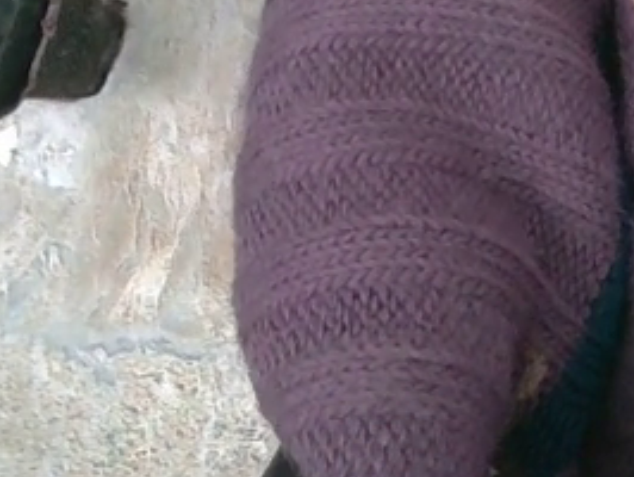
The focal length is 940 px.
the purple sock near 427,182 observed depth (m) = 0.083
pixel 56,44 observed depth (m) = 0.154
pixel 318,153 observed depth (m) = 0.086
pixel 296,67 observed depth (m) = 0.091
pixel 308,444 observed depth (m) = 0.078
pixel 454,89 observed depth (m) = 0.086
